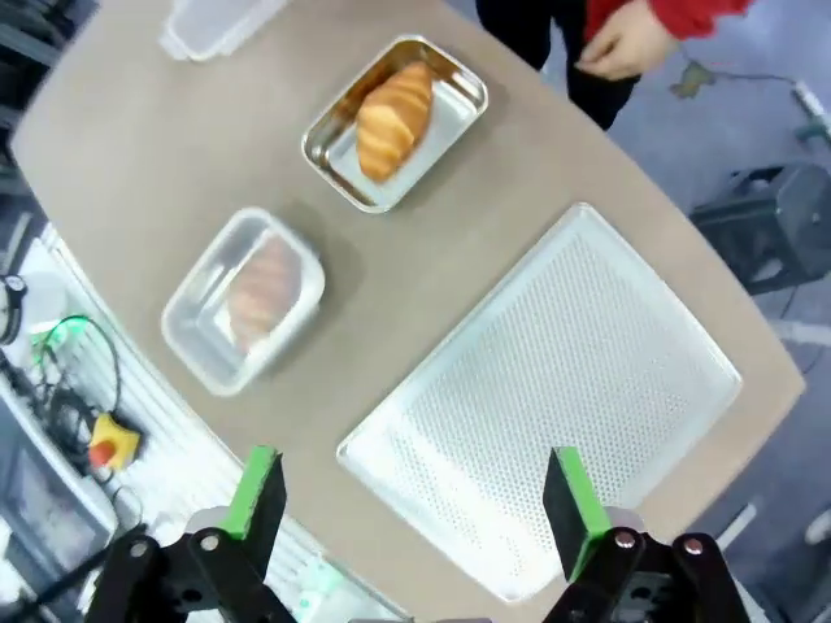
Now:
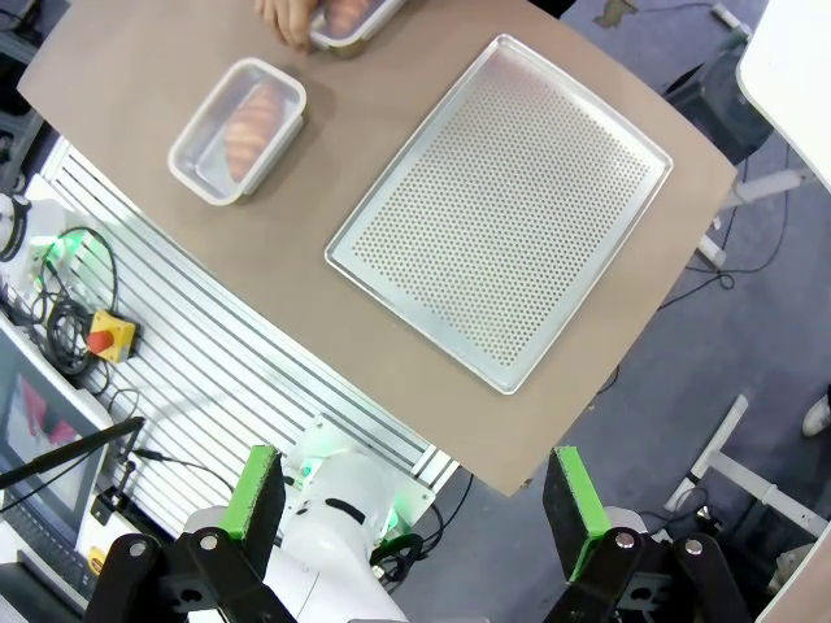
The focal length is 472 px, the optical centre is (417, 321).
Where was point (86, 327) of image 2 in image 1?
[89, 421]
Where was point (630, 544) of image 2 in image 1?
on the gripper
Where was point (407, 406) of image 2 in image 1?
[407, 598]
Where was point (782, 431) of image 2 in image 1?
[784, 539]
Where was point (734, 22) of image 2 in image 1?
[816, 109]
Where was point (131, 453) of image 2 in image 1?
hidden
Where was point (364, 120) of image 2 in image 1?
[395, 300]
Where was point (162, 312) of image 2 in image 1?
[167, 426]
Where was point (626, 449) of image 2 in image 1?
hidden
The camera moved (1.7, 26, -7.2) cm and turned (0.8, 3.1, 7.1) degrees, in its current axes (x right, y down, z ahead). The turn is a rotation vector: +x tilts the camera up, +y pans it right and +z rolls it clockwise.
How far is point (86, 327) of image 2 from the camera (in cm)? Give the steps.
Match in image 1: (89, 421)
Lens distortion: too large to triangulate
Depth: about 75.0 cm
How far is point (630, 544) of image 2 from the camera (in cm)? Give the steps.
Match in image 1: it moves with the camera, so can't triangulate
Depth: about 9.3 cm
